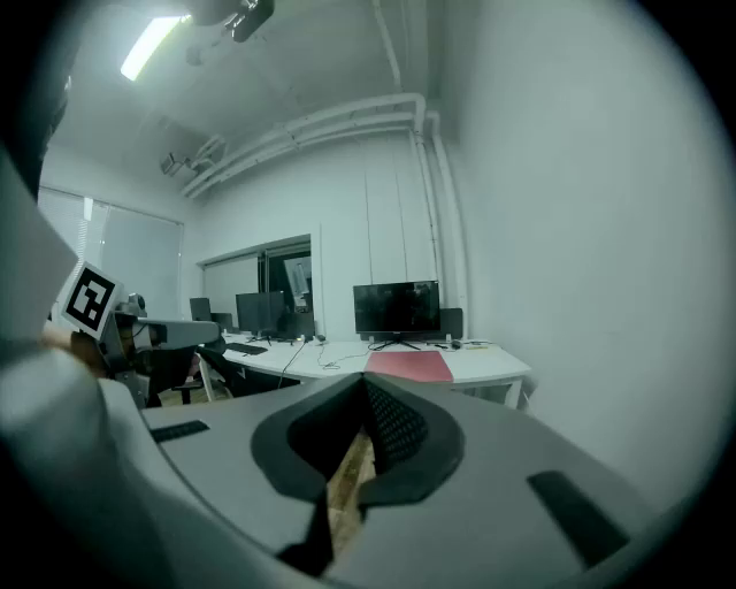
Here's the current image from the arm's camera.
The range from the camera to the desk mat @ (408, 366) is 90 cm.
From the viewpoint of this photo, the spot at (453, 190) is 131 cm away.
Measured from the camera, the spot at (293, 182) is 171 cm away.
